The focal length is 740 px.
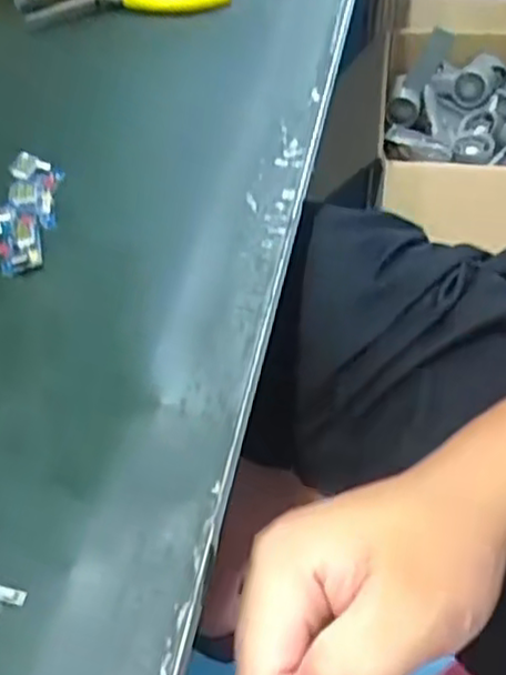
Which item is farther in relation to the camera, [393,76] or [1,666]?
[393,76]

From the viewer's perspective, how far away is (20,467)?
0.317 meters

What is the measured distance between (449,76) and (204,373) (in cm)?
103.8

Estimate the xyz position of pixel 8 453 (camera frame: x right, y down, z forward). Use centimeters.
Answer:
(-10.6, 5.0, 32.1)

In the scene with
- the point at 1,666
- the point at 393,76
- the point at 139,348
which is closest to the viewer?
the point at 1,666

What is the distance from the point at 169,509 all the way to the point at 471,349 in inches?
8.35

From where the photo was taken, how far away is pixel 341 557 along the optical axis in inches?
9.80

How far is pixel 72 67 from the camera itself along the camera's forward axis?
556mm

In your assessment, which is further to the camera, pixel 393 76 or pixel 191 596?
pixel 393 76

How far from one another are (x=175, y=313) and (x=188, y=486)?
0.327ft

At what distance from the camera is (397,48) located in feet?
4.166

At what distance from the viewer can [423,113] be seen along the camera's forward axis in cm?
119.3

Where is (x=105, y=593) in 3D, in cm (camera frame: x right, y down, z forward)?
(-5.5, 9.7, 27.7)

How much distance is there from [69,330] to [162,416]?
0.072 meters

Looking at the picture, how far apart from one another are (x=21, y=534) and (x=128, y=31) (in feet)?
1.375

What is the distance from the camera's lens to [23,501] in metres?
0.304

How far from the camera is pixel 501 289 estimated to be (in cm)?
44.6

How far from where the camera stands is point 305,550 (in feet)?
0.822

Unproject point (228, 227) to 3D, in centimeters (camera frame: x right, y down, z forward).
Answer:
(-1.4, -6.1, 41.3)

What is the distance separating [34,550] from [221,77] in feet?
1.191

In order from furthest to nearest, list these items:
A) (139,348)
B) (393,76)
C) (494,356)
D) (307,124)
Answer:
(393,76)
(307,124)
(494,356)
(139,348)

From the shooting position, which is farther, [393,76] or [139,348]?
[393,76]

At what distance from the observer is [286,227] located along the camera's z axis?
41.1 cm
